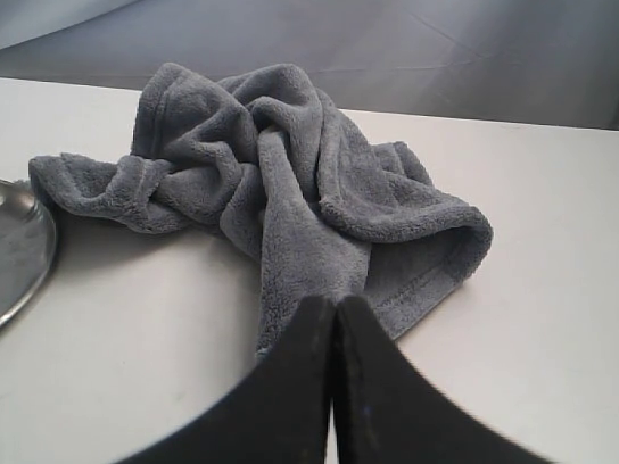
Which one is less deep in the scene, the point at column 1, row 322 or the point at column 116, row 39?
the point at column 1, row 322
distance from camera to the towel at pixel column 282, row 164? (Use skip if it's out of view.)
30.7 centimetres
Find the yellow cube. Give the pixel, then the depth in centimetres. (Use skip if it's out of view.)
skip
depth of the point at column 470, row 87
81.0 centimetres
